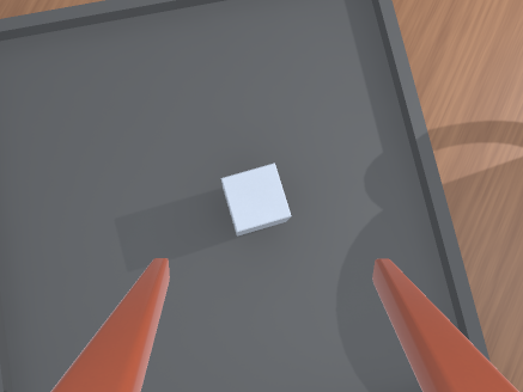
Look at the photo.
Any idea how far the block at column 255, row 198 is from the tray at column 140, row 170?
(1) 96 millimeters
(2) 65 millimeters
2
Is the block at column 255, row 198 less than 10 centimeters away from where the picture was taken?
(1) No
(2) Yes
1
